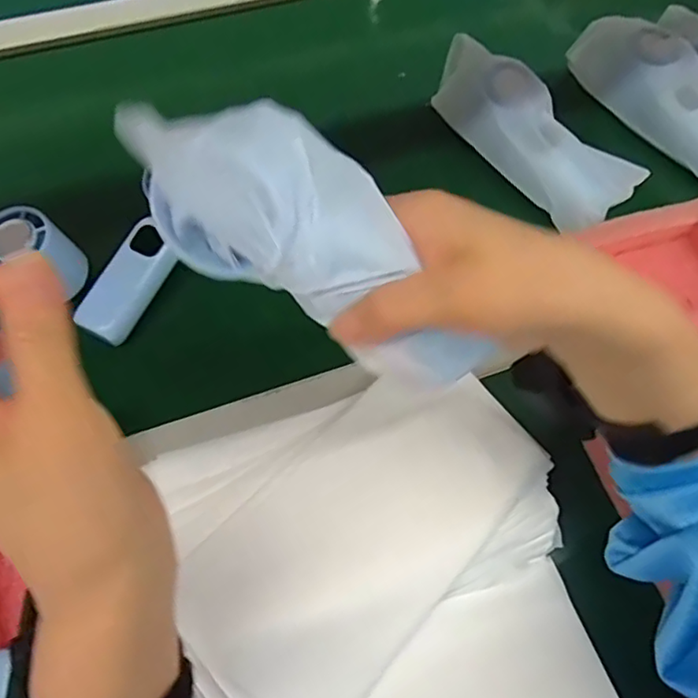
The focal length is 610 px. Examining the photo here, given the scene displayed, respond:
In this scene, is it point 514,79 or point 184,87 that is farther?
point 184,87

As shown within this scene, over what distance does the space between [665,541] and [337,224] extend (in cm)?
22.5

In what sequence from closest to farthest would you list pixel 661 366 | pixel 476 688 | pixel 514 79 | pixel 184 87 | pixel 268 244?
pixel 268 244 < pixel 661 366 < pixel 476 688 < pixel 514 79 < pixel 184 87

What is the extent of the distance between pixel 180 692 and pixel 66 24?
62.2 centimetres

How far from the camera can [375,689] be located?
1.180 ft

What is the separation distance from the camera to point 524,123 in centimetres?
49.9

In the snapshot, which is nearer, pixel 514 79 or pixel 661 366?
pixel 661 366

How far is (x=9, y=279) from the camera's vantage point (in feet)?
0.65

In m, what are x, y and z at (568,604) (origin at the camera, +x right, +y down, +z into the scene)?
(0.138, 0.160, 0.384)

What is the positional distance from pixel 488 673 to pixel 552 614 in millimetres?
54

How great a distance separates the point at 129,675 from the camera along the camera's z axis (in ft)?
0.72

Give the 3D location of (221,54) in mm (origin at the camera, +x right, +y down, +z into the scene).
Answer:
(-356, -824, 1717)

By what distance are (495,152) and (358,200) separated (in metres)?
0.31

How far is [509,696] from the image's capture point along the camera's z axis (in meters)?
0.37

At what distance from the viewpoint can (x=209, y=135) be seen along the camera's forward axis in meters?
0.22

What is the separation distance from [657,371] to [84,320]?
361 millimetres

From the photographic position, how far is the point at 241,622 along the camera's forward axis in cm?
35.1

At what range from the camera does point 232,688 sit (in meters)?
0.33

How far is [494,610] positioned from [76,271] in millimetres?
360

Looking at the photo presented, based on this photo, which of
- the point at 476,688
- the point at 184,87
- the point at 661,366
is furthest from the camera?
the point at 184,87

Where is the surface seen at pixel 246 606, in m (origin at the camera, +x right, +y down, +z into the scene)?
(-0.060, 0.150, 0.356)

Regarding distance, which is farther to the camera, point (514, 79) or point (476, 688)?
point (514, 79)

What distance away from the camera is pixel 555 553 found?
39.3 cm
